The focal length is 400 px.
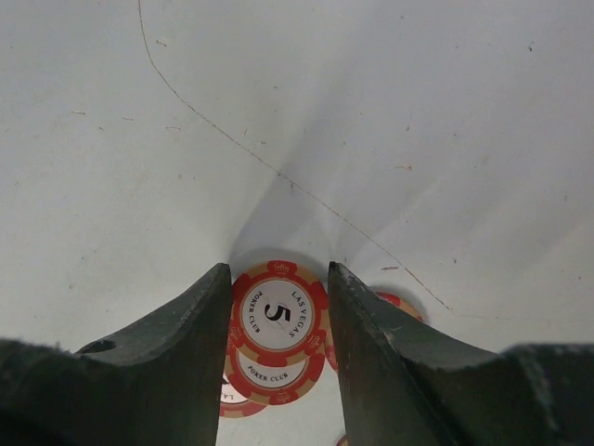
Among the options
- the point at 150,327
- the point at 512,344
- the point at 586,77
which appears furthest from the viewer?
the point at 512,344

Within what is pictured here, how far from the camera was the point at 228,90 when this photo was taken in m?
0.137

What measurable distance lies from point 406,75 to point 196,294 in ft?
0.325

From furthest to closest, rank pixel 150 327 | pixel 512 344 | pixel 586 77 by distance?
1. pixel 512 344
2. pixel 586 77
3. pixel 150 327

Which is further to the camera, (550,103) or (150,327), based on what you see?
(550,103)

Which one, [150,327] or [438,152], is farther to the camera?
[438,152]

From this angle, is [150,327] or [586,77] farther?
[586,77]

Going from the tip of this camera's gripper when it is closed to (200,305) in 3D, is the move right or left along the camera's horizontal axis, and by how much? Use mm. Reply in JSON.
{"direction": "left", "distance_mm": 17}

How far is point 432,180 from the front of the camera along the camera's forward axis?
144 millimetres

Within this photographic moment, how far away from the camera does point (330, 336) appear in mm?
152

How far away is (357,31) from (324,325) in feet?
0.343

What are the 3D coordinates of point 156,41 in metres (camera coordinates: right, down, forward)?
(-0.048, -0.062, 0.134)

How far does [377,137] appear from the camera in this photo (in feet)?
0.462

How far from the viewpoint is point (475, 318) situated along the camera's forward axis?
6.09 inches

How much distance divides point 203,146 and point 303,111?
3.7cm

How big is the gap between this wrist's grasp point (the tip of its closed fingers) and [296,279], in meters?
0.007

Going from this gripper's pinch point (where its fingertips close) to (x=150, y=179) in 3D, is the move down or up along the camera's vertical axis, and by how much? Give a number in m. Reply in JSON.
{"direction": "up", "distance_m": 0.034}

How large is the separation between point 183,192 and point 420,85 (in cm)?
9.1

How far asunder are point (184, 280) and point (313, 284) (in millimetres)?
49

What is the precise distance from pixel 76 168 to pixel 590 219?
188mm

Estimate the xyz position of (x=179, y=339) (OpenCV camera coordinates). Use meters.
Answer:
(-0.023, 0.022, 0.076)

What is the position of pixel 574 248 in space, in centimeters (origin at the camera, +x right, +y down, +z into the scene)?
(10.1, 0.9, 14.9)

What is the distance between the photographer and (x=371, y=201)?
14.5 centimetres

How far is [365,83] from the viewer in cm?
13.7

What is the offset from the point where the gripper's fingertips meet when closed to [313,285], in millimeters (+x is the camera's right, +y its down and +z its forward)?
(13, 6, 1)

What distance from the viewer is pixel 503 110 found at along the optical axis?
0.456 feet

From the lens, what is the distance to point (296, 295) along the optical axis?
15.0 centimetres
